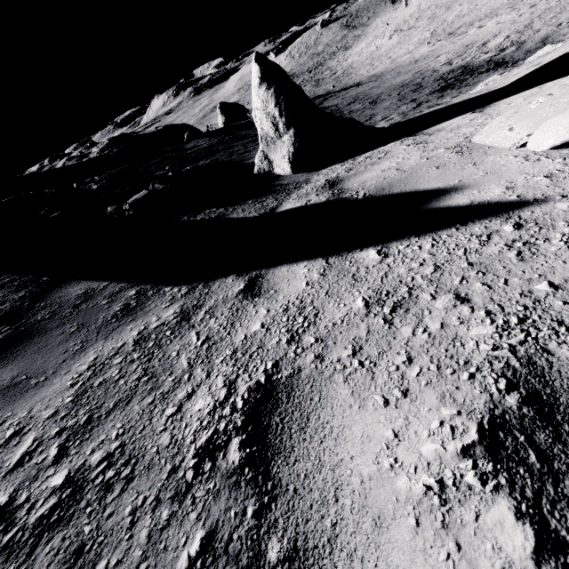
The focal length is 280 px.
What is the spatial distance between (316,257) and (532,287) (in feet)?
4.86

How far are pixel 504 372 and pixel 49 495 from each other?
2.13 metres

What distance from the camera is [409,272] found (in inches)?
73.5

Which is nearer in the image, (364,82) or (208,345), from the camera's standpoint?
(208,345)

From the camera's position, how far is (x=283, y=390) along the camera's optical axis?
57.9 inches

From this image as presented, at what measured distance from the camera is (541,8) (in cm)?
2042

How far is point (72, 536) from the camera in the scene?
3.89 feet

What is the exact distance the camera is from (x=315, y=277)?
7.39ft

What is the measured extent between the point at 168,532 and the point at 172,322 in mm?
1626

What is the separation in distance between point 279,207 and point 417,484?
4193 millimetres

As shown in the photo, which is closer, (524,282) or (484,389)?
(484,389)

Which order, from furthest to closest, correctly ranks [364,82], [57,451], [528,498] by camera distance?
1. [364,82]
2. [57,451]
3. [528,498]

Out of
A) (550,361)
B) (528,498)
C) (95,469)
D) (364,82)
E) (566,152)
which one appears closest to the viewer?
(528,498)

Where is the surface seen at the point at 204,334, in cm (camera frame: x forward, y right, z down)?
(219, -62, 39)

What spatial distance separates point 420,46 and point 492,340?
5496 cm

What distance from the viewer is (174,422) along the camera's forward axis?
1561 mm

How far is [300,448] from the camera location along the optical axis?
3.91 feet

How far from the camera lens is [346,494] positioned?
100 cm

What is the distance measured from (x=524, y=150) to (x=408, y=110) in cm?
1014

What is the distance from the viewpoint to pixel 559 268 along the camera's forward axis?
1.44m

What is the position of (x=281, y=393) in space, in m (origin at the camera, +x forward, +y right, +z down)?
(1.46, -0.02, 0.56)

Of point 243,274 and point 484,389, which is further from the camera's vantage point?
point 243,274

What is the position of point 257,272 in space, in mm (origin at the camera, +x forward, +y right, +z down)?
(2727, -260, -115)
